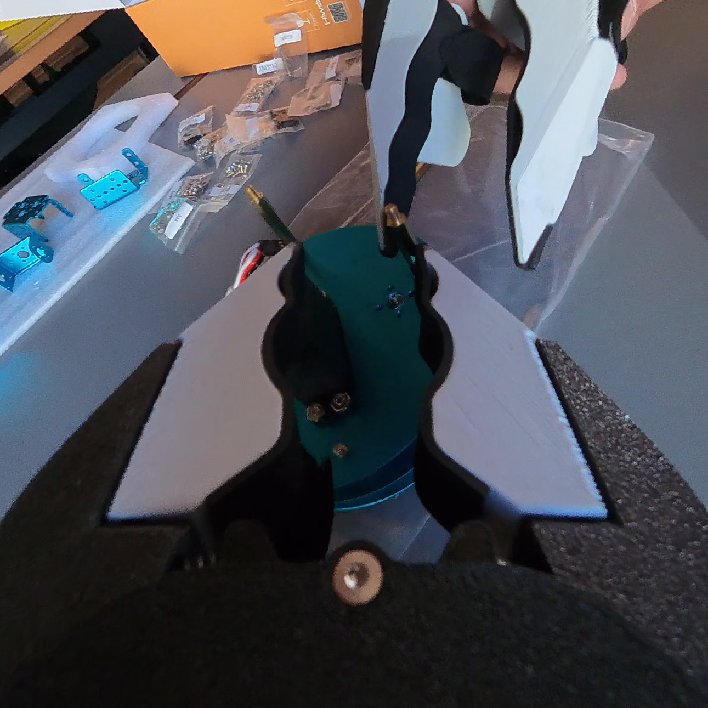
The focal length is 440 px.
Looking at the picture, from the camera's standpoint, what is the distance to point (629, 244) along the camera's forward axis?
0.632ft

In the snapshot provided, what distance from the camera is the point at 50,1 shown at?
1.579ft

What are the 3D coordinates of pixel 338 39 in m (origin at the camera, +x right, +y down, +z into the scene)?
(-0.015, -0.293, 0.370)

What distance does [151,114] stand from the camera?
1.439 feet

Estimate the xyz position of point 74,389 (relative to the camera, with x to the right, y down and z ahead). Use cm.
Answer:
(-18.3, 1.9, 30.1)

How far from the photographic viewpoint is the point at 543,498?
0.07 meters

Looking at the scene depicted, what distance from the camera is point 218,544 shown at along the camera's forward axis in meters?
0.07

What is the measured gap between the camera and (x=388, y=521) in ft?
0.61

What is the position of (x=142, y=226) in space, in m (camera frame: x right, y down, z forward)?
(-0.180, -0.112, 0.369)

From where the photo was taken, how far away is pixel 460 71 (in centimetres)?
16.2

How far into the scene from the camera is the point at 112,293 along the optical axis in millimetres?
338

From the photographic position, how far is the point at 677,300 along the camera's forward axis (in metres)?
0.18

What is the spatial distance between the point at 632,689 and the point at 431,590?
2.0cm

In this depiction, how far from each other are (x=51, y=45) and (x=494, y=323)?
4.285 feet
